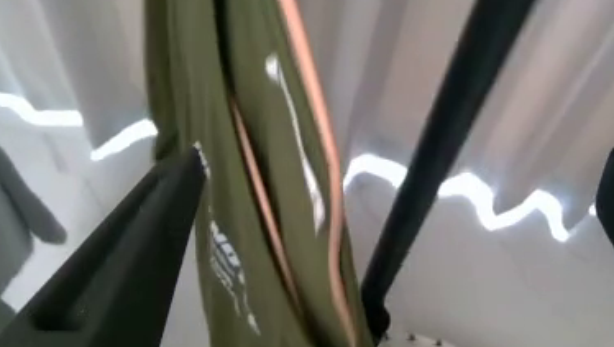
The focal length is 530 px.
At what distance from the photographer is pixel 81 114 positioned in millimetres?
1322

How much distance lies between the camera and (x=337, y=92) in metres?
1.122

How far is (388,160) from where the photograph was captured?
4.562 ft

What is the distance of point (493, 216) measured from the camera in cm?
135.2

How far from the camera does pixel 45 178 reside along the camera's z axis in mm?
1325

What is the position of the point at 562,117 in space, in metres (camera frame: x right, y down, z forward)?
(0.553, -0.122, 1.091)

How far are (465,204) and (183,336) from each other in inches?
29.91

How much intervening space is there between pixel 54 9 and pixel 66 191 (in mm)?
437

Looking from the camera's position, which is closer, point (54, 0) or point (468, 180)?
point (54, 0)

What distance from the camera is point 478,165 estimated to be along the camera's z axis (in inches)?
51.78

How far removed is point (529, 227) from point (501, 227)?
0.079 metres

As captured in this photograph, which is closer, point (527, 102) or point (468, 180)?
point (527, 102)

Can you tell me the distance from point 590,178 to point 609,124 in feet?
0.717

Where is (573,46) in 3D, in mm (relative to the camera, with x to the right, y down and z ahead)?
(500, -237, 940)

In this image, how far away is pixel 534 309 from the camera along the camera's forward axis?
1217 millimetres

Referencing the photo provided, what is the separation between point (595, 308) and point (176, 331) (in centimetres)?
98.0

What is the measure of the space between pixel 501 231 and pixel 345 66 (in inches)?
24.39

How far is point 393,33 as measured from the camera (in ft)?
3.292

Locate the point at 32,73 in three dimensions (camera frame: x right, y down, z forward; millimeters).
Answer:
(-655, -241, 1345)

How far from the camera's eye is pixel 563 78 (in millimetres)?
1004

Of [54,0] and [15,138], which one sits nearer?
[54,0]
